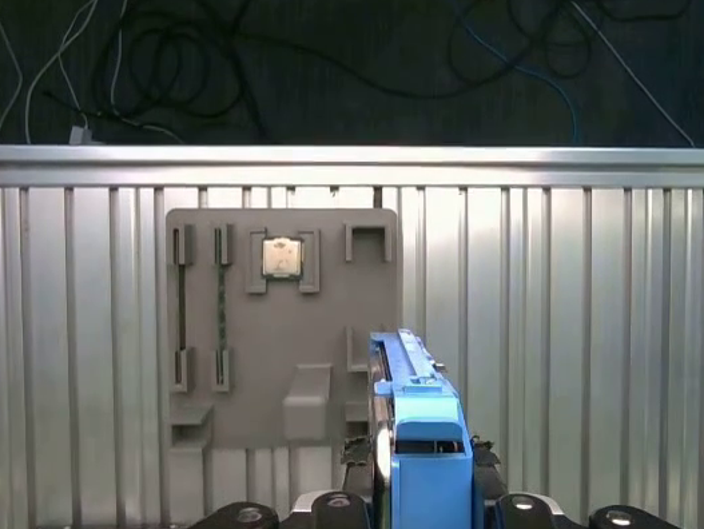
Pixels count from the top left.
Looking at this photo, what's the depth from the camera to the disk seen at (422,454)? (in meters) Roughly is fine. 0.13 meters
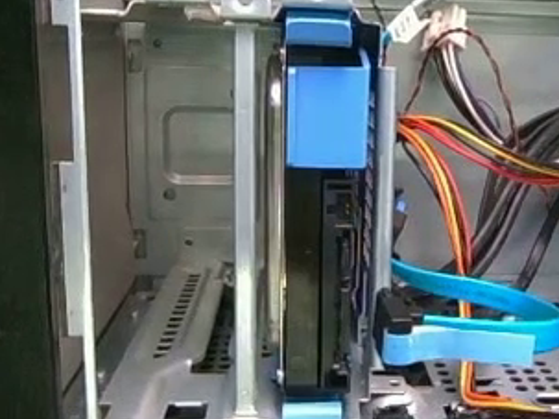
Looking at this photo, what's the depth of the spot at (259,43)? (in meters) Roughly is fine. 0.19 meters
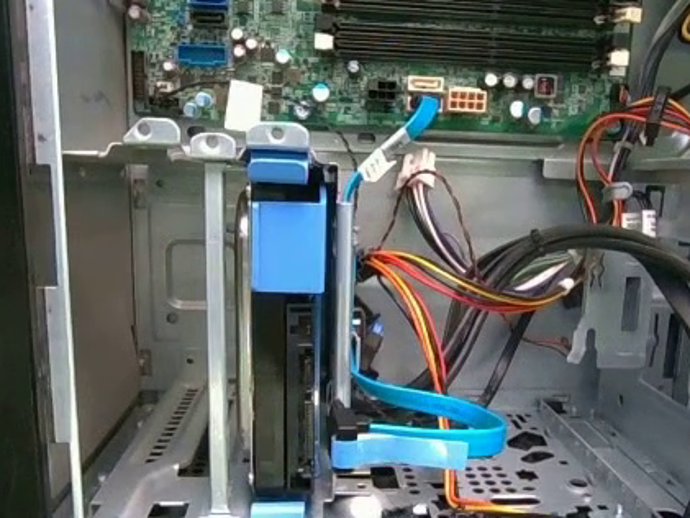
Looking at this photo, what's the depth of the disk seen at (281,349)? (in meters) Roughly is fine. 0.20 meters
